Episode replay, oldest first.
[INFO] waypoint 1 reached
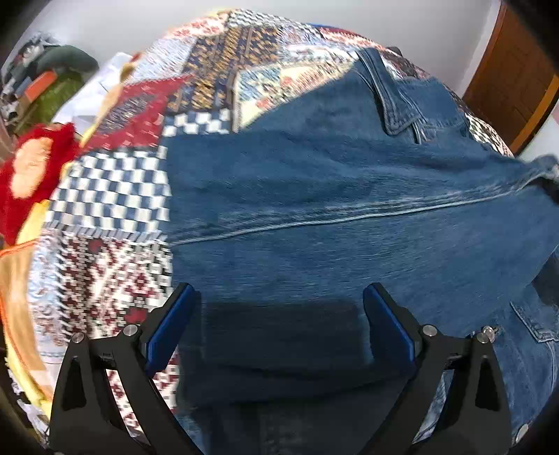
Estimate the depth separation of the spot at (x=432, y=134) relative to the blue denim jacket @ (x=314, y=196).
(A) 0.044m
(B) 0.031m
B
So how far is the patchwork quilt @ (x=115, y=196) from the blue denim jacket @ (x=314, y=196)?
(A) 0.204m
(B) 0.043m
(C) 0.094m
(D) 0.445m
A
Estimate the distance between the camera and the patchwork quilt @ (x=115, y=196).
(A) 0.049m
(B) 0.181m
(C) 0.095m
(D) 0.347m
B
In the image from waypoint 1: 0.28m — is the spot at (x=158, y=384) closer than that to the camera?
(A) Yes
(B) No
A
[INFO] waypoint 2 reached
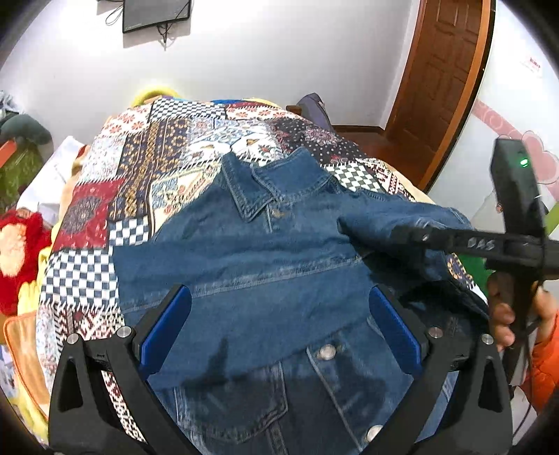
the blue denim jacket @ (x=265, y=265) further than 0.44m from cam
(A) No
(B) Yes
A
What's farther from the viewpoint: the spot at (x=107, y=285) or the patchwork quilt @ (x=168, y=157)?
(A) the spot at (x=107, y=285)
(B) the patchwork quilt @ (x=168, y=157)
B
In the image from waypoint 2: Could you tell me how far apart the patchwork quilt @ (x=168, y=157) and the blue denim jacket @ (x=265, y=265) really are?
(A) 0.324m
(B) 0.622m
A
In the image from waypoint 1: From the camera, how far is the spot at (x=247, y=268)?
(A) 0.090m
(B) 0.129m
B
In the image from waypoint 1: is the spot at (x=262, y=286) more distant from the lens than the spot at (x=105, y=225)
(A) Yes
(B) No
B
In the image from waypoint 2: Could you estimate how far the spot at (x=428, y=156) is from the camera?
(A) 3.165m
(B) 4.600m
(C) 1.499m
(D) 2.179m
C
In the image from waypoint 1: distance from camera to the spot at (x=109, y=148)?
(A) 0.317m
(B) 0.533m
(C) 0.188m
C
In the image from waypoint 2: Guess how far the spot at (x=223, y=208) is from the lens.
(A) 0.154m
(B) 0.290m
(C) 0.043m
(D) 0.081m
B
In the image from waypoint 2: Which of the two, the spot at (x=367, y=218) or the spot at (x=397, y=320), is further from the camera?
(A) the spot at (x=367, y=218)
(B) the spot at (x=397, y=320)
A
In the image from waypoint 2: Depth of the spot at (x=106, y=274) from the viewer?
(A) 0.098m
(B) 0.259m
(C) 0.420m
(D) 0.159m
B
